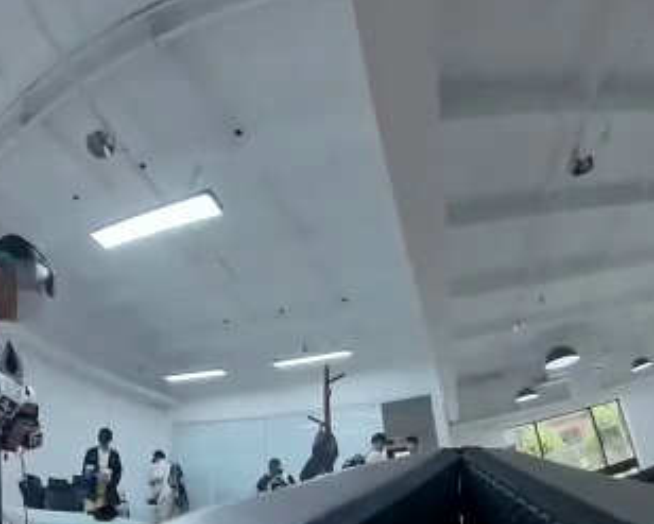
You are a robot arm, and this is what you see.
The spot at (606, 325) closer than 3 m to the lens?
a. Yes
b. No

b.

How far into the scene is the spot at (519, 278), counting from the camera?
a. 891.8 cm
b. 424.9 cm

b.

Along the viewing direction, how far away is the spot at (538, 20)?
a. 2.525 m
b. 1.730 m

b.

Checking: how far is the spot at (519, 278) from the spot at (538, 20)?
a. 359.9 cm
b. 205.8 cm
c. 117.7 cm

a.

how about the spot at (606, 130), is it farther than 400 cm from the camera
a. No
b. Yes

a.

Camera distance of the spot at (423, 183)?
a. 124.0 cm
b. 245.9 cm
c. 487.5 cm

a.

